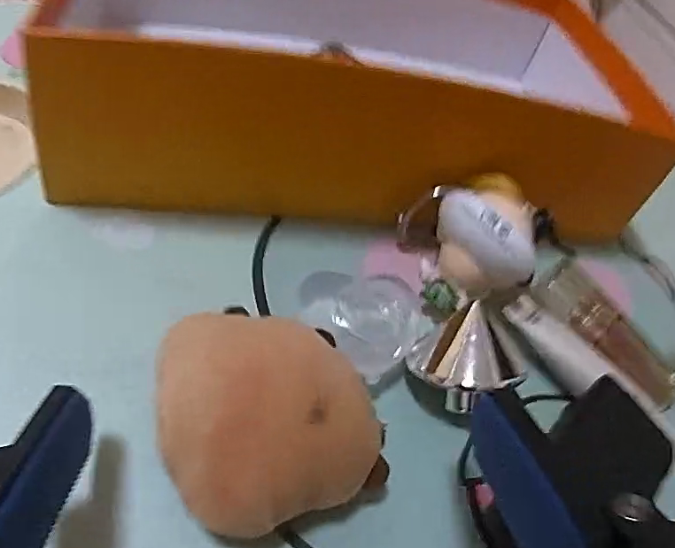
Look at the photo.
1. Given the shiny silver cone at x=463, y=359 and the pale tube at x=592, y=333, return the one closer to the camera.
It's the shiny silver cone.
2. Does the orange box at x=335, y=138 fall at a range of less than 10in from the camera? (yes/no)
yes
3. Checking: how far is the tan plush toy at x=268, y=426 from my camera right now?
Close to 110mm.
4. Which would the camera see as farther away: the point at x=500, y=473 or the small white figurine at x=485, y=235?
It would be the small white figurine at x=485, y=235.
